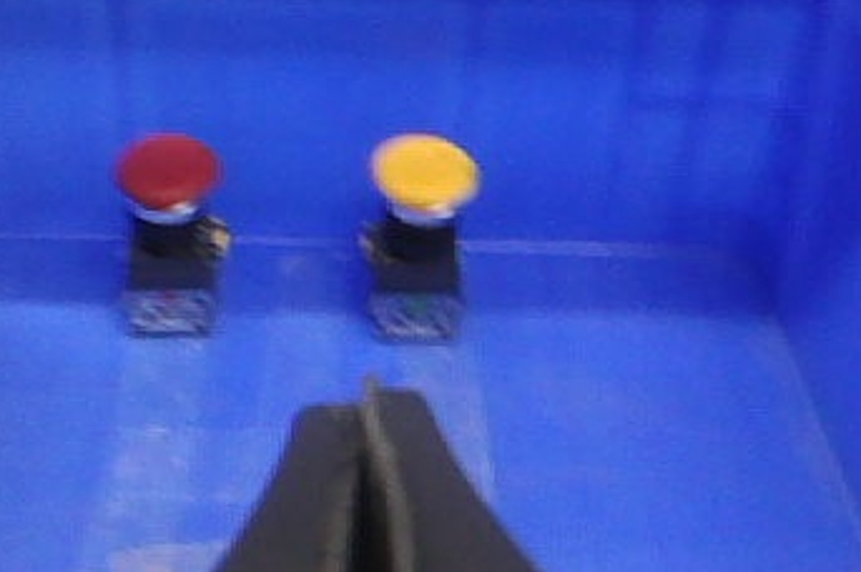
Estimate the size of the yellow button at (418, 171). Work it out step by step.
True span ≈ 3.8 cm
Edges: (372, 157), (475, 188)
Span in pixels = √((475 − 372)² + (188 − 157)²) = 108 px
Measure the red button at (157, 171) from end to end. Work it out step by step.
True span ≈ 3.5 cm
Edges: (116, 171), (219, 171)
Span in pixels = 219 − 116 = 103 px
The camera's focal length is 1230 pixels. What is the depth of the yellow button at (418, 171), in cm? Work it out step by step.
Depth = focal length × true span ÷ span in pixels = 1230 × 3.8 ÷ 108 = 43.3 cm
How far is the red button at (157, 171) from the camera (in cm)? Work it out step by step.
Depth = focal length × true span ÷ span in pixels = 1230 × 3.5 ÷ 103 = 41.8 cm
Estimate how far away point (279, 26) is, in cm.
44.2
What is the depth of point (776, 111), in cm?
45.6
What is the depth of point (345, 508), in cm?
9.2
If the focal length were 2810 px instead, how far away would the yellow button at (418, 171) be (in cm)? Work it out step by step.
Depth = focal length × true span ÷ span in pixels = 2810 × 3.8 ÷ 108 = 98.9 cm
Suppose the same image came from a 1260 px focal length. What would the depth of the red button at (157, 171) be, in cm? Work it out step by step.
Depth = focal length × true span ÷ span in pixels = 1260 × 3.5 ÷ 103 = 42.8 cm
